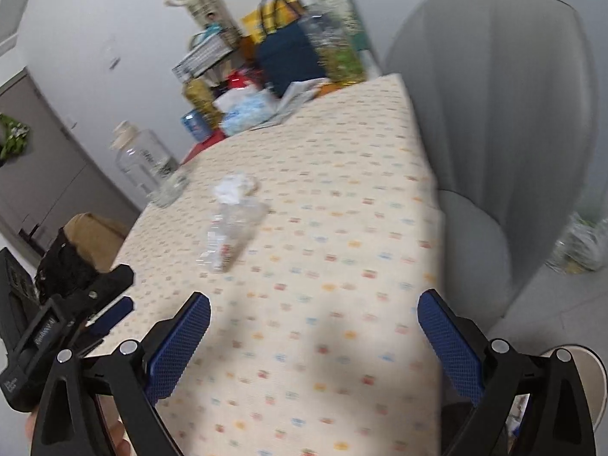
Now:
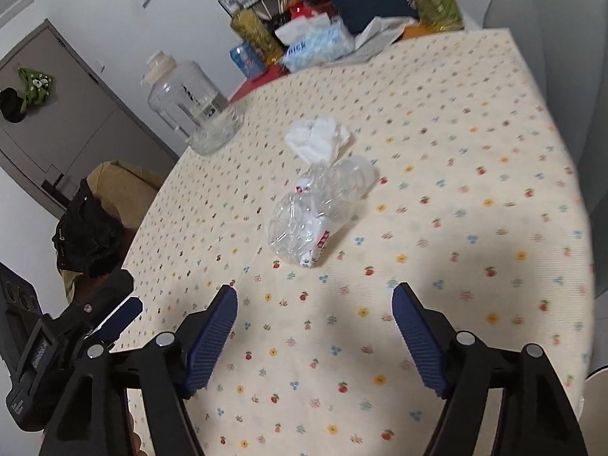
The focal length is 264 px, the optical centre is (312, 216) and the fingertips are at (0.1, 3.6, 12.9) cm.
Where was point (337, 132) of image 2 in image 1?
[245, 181]
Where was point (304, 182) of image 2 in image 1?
[218, 218]
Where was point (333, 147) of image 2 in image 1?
[241, 193]
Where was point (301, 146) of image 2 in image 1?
[223, 195]
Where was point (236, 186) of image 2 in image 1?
[183, 228]
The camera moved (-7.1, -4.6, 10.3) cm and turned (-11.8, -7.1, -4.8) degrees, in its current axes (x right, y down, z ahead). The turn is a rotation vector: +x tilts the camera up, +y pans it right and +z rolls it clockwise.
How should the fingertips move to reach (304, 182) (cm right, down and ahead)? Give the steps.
Match in image 1: (218, 218)
Lens distortion: too large to triangulate
Depth by eye ≈ 23.2 cm
Right of the camera = (x − centre x) × depth ÷ focal length = (304 − 312) × 23.2 ÷ 264 = -0.7 cm
Down from the camera = (y − centre y) × depth ÷ focal length = (182 − 216) × 23.2 ÷ 264 = -3.0 cm
From the fingertips = (right, down, depth) − fingertips = (-0.7, -3.0, 23.2) − (0.1, 3.6, 12.9) = (-0.8, -6.6, 10.3) cm
Between the fingers? no
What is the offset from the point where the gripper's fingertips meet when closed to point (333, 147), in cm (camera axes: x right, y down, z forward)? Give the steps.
Match in image 1: (241, 193)
Lens distortion: small
Corrected for the turn = (241, 193) rotated by (11.8, 7.1, 4.8) degrees = (277, 133)
Shift in x = 277 − 333 = -56 px
Pixels from centre = 277 − 312 = -35 px
Depth = (focal length × move right − pixels from centre × move ahead) ÷ shift = (264 × (-7.1) − (-35) × 10.3) ÷ (-56) = (-1874.4 − (-360.5)) ÷ (-56) = -1513.9 ÷ (-56) = 27.0 cm
Right of the camera ≈ 2.2 cm
Down from the camera ≈ -7.3 cm
From the fingertips = (right, down, depth) − fingertips = (2.2, -7.3, 27.0) − (0.1, 3.6, 12.9) = (2.1, -10.9, 14.1) cm
Between the fingers? no
